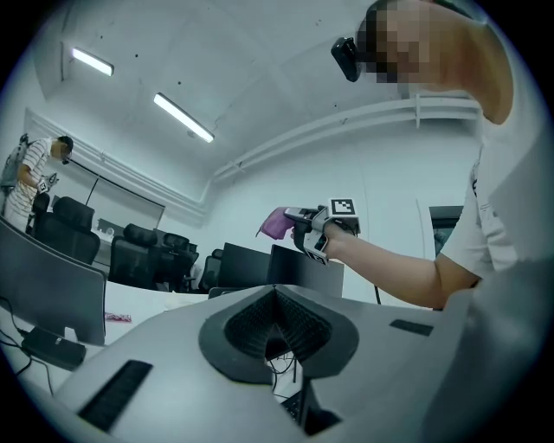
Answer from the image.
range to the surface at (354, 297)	101 centimetres
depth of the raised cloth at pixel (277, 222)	39 centimetres
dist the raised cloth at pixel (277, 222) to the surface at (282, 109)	239 centimetres
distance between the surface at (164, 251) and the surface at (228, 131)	252 centimetres
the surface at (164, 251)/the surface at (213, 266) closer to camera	the surface at (164, 251)
